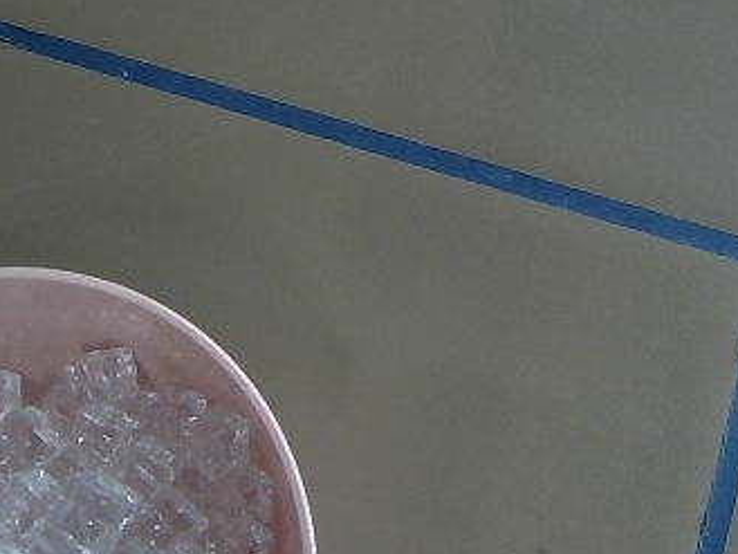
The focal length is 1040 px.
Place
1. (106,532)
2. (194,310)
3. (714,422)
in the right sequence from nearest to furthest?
(106,532) < (714,422) < (194,310)

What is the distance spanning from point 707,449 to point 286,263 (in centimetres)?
18.6

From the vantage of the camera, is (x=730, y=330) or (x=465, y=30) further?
(x=465, y=30)

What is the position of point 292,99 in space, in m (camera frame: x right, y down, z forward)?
(-0.033, -0.076, 0.447)

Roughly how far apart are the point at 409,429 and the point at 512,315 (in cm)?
6.2

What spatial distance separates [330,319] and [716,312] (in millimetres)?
158

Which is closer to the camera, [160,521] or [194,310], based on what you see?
[160,521]

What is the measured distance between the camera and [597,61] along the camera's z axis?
1.433ft

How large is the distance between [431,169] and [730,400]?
15.4 cm

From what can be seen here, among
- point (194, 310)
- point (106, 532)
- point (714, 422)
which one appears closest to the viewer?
point (106, 532)

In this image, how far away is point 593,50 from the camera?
43.8 centimetres

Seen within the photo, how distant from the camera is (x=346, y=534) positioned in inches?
16.46

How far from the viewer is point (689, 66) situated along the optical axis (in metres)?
0.433

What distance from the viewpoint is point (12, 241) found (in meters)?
0.448

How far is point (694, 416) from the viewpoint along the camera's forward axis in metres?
0.412

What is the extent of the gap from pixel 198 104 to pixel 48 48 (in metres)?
0.072

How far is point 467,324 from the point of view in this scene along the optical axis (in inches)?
16.76

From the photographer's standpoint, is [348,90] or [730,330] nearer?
[730,330]

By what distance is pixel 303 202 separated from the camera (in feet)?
1.443

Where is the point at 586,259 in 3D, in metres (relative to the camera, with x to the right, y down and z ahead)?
(0.090, -0.007, 0.425)

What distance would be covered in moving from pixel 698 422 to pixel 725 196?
94mm

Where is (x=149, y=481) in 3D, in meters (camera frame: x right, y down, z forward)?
(-0.077, 0.072, 0.387)

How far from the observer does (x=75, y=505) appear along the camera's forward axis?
38.3cm
